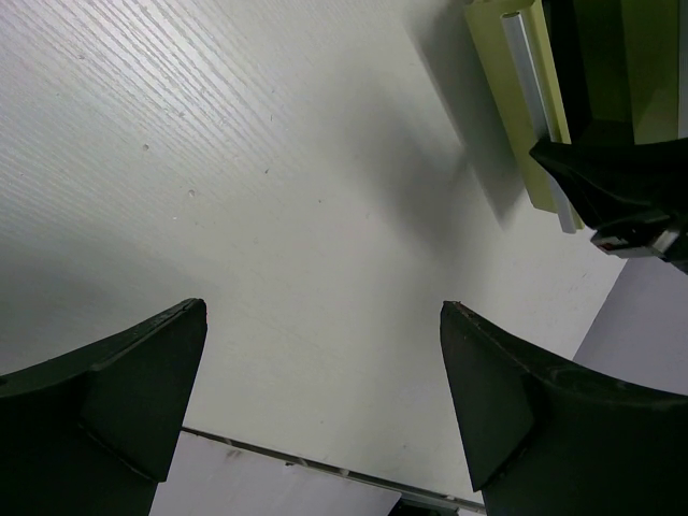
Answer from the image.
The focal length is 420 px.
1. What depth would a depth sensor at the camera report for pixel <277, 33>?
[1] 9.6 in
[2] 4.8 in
1
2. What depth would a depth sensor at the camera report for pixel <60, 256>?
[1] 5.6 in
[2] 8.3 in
2
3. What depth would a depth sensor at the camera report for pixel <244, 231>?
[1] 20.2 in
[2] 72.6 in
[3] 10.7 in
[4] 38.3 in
3
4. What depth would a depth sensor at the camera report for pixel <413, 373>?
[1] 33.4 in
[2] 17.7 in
2
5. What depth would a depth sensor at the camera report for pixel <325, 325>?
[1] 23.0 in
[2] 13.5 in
2
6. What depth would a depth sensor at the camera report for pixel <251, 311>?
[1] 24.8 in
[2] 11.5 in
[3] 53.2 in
2
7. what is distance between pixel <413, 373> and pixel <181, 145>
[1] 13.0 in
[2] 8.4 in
1
